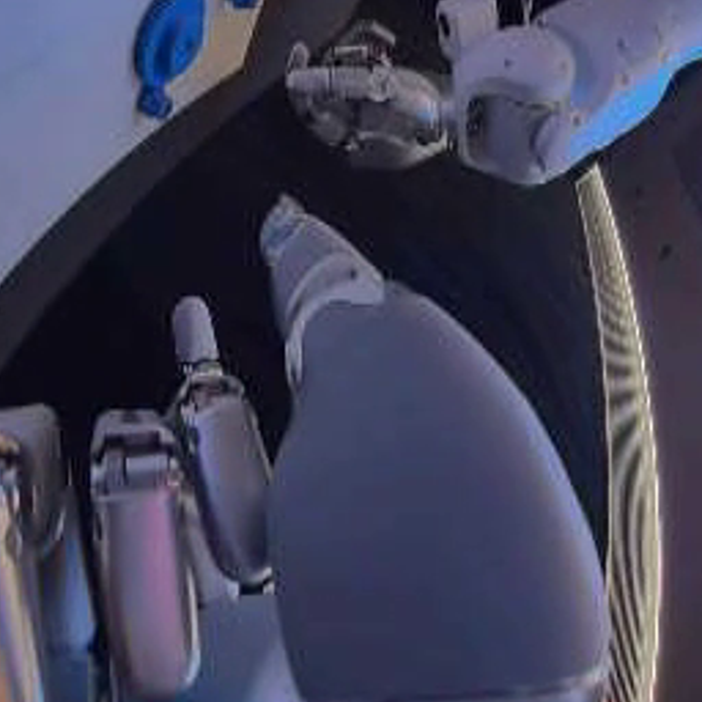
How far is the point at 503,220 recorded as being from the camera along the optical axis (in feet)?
4.77

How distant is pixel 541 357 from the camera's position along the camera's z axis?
128.2 cm

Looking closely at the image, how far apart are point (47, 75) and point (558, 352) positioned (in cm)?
157.4

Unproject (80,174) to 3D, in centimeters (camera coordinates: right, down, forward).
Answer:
(-17.3, -9.7, 19.1)

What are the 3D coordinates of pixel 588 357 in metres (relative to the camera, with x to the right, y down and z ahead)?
(1.074, 0.014, 1.503)

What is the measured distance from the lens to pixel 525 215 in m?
1.60

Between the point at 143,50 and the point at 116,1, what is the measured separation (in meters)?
0.04

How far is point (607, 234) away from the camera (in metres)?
1.92

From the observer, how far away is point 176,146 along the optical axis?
1.072ft

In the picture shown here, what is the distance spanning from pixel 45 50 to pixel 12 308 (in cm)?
15.7

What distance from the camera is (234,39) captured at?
0.946 ft

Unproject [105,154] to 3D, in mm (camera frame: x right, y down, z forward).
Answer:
(-166, -113, 207)

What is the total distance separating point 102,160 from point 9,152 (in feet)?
0.31

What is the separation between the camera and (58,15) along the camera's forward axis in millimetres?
104

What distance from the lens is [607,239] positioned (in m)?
1.90

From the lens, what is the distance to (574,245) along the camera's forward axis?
184.1 centimetres
